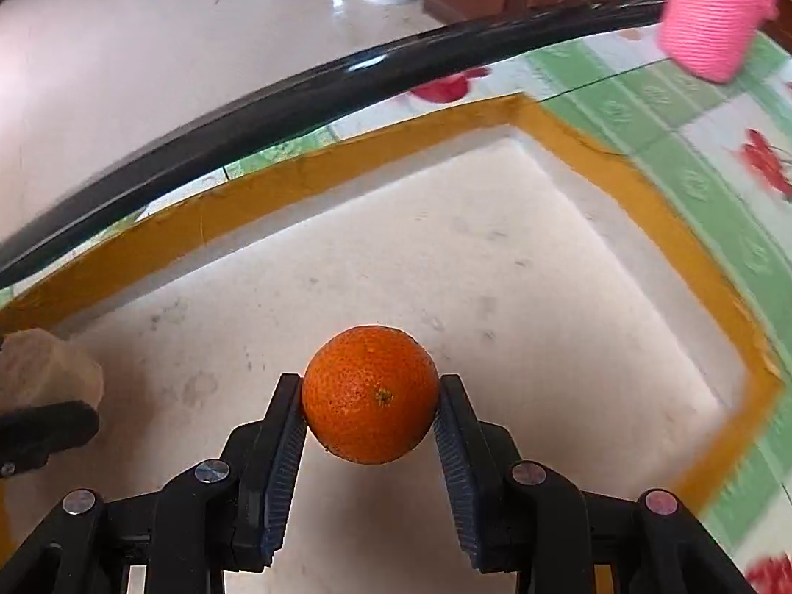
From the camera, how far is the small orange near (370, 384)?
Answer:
10 centimetres
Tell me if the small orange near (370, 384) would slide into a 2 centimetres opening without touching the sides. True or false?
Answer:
false
